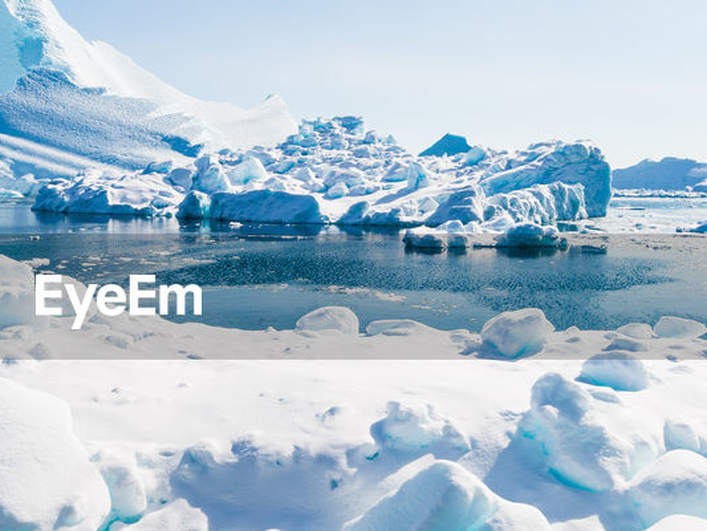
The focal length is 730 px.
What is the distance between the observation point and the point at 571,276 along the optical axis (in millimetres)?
25926

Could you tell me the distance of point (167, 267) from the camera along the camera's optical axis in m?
25.6

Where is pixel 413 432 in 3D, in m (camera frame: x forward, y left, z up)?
(6.46, -0.48, -1.47)

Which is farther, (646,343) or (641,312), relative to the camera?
(641,312)

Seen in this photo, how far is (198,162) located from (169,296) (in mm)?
44703

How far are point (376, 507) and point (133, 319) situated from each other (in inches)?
294

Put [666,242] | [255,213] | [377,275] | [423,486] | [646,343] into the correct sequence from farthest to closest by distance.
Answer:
[255,213] > [666,242] > [377,275] > [646,343] > [423,486]

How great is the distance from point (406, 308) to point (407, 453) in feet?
40.5

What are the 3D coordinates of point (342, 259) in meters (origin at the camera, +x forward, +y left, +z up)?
(29.49, 0.61, 0.18)

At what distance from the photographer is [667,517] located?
6005 mm

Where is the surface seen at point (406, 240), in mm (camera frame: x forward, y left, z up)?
(36161, -2312, 1108)

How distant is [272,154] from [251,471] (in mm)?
70874

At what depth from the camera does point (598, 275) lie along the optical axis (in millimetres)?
26249

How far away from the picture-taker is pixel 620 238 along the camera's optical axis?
41322 millimetres

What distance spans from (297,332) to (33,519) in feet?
22.8

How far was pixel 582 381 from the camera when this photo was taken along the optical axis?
868cm

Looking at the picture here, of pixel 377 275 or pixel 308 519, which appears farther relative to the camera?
pixel 377 275

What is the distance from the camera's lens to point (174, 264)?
2634 cm

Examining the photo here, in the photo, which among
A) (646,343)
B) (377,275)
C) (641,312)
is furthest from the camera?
(377,275)

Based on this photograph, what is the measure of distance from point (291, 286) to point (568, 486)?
15.8m

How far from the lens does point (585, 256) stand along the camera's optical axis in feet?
105

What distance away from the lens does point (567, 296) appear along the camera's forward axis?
21.7m

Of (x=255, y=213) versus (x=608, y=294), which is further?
(x=255, y=213)
